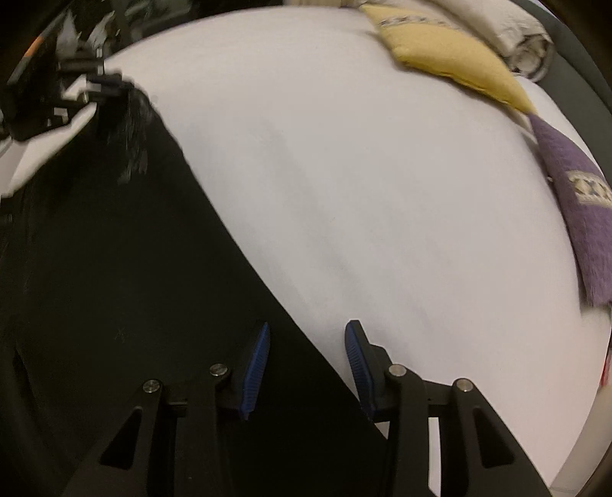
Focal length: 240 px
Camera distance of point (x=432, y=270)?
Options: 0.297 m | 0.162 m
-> 0.162 m
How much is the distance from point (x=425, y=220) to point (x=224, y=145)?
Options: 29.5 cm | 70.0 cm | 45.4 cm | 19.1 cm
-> 19.1 cm
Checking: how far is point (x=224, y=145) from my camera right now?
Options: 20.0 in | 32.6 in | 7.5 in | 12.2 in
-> 7.5 in
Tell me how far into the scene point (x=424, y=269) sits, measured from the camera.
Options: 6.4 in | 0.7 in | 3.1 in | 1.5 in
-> 6.4 in
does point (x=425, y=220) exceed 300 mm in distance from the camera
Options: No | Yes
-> No
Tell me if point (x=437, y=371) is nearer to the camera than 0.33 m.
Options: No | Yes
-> Yes
